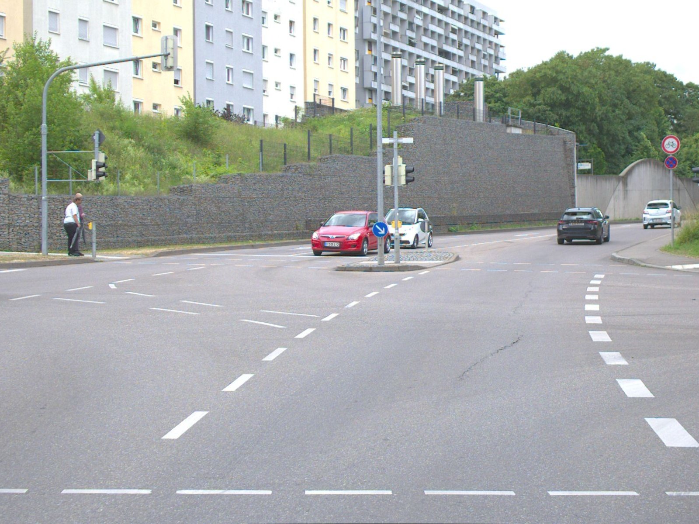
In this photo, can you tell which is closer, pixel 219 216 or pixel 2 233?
pixel 2 233

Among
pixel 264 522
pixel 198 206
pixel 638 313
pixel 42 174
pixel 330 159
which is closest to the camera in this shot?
pixel 264 522

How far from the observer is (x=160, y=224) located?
52.9 metres

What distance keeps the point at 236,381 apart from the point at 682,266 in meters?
29.1

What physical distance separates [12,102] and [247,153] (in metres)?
13.6

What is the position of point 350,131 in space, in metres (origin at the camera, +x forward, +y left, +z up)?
(77.29, -0.03, 6.69)

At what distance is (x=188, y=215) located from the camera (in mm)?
54936

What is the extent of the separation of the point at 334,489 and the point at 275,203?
175 feet

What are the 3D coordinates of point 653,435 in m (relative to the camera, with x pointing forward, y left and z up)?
(11.44, -2.33, -1.32)

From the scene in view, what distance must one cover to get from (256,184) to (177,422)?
48920 millimetres

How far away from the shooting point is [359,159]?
70.1m

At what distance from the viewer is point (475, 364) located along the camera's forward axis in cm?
1667

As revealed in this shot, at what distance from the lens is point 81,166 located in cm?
5321

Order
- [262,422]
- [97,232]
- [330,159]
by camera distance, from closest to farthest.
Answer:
[262,422] → [97,232] → [330,159]

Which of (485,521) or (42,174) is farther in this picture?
(42,174)

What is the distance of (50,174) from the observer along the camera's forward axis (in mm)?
49412

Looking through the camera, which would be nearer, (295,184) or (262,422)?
(262,422)

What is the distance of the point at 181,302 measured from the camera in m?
26.4

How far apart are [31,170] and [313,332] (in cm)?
3183

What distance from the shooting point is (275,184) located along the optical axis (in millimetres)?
62082

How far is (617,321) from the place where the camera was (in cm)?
2298

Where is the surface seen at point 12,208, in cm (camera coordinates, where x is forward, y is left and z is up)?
(4690, 1052, 165)

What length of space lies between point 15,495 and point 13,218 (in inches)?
1548
